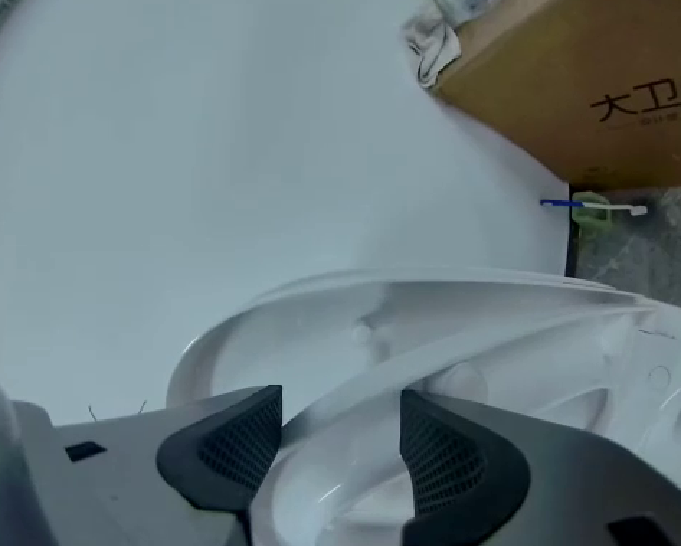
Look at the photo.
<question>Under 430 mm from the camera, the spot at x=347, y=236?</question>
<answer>yes</answer>
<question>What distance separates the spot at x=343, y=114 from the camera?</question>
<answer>302 mm</answer>
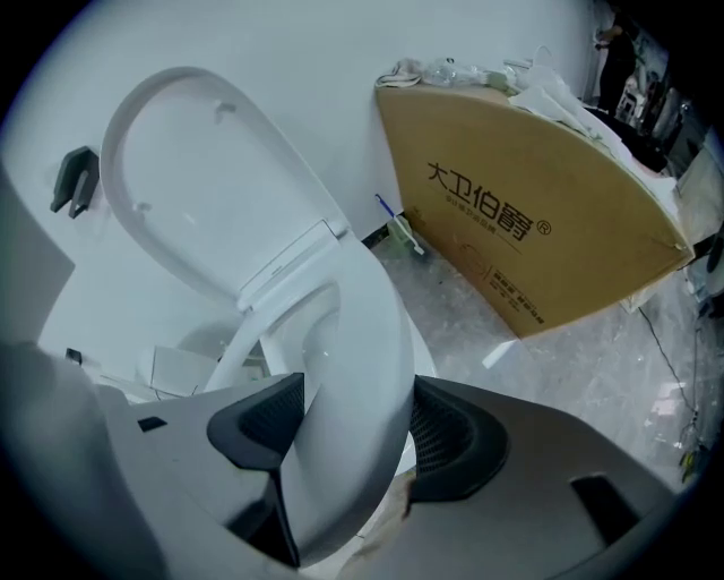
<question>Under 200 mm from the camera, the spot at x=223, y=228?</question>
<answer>no</answer>
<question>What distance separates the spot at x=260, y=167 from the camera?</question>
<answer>260 mm</answer>
